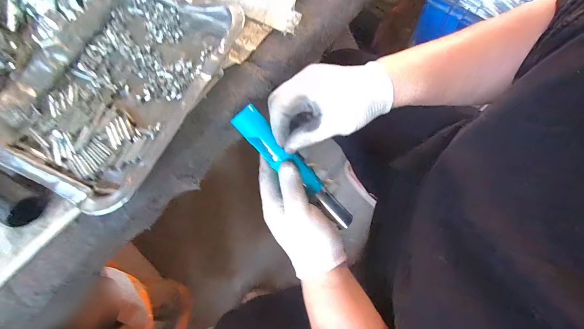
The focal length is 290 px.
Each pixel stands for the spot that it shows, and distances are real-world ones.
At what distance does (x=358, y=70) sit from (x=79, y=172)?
287 millimetres

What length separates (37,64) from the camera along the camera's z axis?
0.308 m

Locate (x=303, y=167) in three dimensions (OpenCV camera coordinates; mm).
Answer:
(12, 3, 311)

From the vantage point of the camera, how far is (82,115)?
29.9cm

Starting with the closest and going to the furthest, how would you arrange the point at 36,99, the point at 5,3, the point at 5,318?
the point at 5,318 → the point at 36,99 → the point at 5,3

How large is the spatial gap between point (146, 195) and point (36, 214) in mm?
97

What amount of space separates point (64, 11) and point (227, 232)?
711 millimetres

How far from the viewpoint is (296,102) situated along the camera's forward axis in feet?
0.859

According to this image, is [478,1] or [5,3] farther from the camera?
[478,1]

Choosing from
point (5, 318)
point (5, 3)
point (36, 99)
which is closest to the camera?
point (5, 318)

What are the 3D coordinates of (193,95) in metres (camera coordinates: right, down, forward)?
(-0.105, -0.074, 0.307)

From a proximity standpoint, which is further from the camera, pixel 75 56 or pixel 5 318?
pixel 75 56

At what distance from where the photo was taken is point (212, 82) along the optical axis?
30.9 centimetres

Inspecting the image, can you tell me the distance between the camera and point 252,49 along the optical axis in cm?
33.2

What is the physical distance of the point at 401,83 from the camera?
27.8cm

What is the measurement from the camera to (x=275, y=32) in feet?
1.126

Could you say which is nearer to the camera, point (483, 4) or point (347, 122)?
point (347, 122)

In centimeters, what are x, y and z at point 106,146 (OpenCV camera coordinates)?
(-18.3, -1.7, 28.4)

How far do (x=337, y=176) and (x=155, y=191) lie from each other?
2.405 feet

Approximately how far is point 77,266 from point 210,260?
635 millimetres

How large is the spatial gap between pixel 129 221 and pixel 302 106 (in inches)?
7.85

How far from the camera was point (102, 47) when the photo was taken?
1.096 ft

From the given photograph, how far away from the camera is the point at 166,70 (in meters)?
0.320
